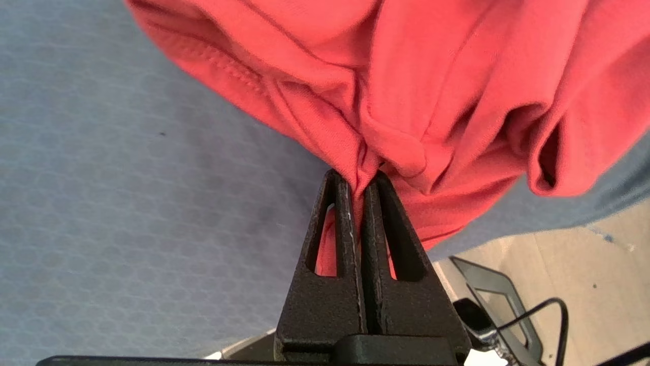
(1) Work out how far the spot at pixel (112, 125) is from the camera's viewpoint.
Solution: Around 13.3 centimetres.
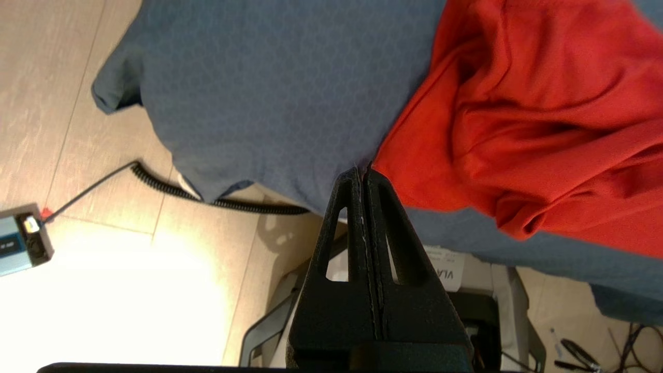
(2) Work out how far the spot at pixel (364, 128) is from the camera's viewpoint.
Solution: Around 20.6 centimetres.
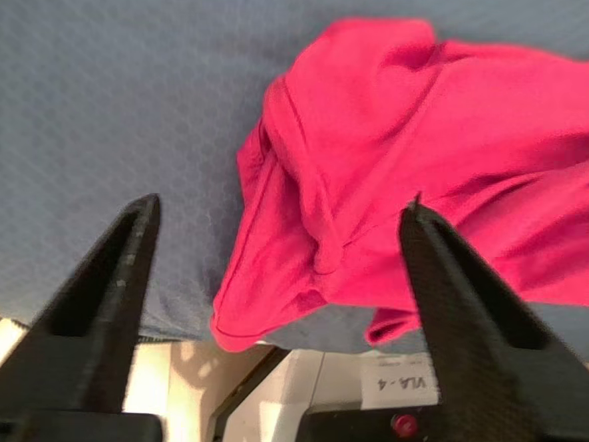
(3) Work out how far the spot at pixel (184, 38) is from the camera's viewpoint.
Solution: Around 21.1 centimetres.
